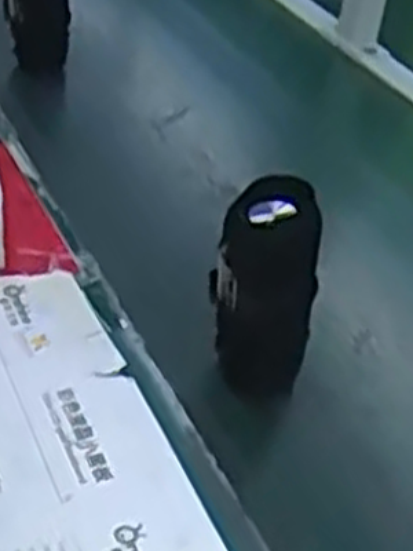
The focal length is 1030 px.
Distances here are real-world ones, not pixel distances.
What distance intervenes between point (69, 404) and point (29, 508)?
0.346 feet

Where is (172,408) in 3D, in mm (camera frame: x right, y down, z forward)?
(-23, 92, 708)

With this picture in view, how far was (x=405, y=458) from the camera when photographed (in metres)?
0.716

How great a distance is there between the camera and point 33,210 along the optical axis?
913 millimetres

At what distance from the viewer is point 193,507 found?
0.633 m

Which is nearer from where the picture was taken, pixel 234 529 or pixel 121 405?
pixel 234 529

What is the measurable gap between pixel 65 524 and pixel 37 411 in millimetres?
108

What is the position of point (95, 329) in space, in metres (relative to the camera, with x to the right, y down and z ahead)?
(-0.084, 0.041, 0.777)

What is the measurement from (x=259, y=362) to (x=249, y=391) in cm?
2.9

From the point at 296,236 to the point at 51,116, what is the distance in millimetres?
617

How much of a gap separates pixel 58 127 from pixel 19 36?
0.385ft

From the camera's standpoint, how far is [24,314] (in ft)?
2.572

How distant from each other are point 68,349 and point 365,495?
23.5cm

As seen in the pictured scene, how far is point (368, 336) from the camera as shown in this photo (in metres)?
0.844

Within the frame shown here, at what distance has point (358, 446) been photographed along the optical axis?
28.20 inches

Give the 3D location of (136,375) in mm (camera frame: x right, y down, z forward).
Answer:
(-50, 72, 734)

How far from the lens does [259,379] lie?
758mm

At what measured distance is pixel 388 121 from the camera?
4.581 feet

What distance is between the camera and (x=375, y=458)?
0.709 metres
